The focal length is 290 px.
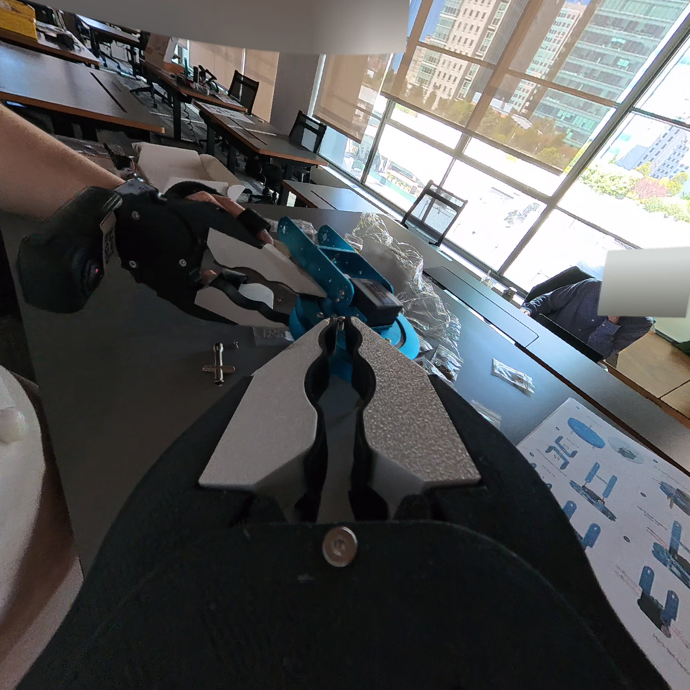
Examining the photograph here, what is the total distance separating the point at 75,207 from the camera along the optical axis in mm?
185

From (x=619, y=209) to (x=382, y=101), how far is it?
9.967ft

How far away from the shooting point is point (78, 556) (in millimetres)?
153

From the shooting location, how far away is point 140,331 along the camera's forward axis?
0.878ft

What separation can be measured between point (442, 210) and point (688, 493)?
2658 mm

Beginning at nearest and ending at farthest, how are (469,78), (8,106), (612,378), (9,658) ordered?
1. (9,658)
2. (612,378)
3. (8,106)
4. (469,78)

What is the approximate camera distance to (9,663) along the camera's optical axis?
128 mm

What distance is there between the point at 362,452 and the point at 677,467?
593 millimetres

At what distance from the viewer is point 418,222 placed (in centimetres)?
268.1

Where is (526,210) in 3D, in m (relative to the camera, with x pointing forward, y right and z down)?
(3.049, 1.910, -1.418)

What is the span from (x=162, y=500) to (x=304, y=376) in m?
0.048

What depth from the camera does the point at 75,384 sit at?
8.47 inches

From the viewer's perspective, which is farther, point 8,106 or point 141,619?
point 8,106

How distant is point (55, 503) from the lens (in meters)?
0.172

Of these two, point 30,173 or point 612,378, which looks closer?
point 30,173

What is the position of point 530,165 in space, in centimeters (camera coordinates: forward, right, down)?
(292.2, 187.4, -181.2)

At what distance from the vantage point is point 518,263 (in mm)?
3230

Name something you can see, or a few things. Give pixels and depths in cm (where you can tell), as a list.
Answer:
- table (158, 381): 23.9 cm
- person (582, 313): 175.2 cm
- small silver screw (338, 320)
